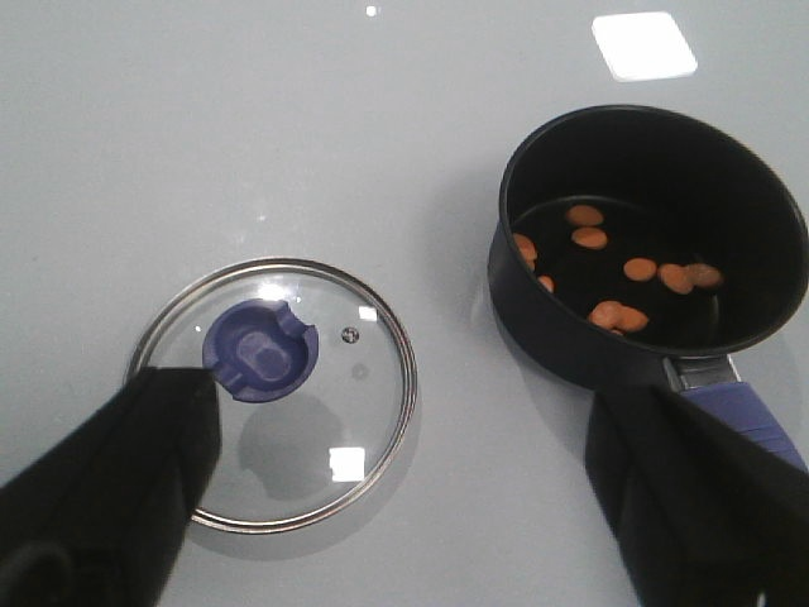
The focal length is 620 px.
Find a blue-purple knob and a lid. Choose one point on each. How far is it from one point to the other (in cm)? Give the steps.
Blue-purple knob: at (259, 350), depth ≈ 33.8 cm
Lid: at (307, 354), depth ≈ 33.2 cm
Gap in the image plane ≈ 2.7 cm
Depth gap = 33.8 - 33.2 = 0.6 cm
Total distance = √(gap in the image plane² + depth gap²) = √(2.7² + 0.6²) = 2.8 cm
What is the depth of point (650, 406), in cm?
9.6
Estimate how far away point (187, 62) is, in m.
0.519
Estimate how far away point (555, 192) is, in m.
0.448
